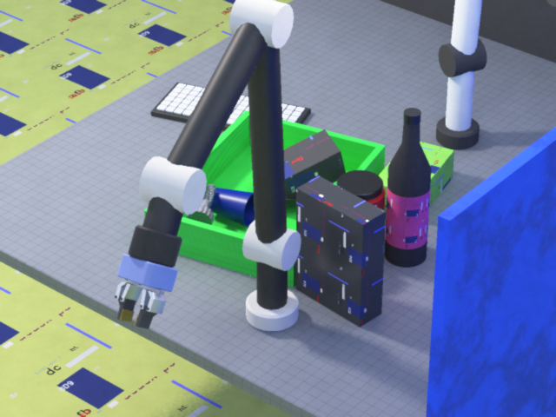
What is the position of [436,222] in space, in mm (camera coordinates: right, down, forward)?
(296, 27, 3240)

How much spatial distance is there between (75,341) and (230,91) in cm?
169.0

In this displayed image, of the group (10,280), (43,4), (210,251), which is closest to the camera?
(210,251)

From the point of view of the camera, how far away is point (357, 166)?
336.5 centimetres

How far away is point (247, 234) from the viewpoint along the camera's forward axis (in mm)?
2899

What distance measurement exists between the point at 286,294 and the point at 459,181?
558 mm

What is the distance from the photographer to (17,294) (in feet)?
14.141

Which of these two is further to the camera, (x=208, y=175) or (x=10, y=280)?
(x=10, y=280)

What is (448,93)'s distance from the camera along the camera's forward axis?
3.419 meters

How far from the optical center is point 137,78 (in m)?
5.213

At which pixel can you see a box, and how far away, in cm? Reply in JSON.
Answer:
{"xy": [340, 250], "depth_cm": 292.8}

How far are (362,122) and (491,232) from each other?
3.508 feet

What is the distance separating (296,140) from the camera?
3.401 m

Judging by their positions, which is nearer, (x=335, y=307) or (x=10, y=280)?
(x=335, y=307)

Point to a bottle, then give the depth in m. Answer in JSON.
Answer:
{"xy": [408, 197], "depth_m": 3.038}

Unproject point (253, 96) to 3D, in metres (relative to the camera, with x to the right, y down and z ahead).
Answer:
(-0.039, -0.174, 2.714)

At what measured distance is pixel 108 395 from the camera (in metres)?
3.984

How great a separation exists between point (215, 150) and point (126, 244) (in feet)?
0.906

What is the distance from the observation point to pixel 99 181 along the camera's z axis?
11.026 feet
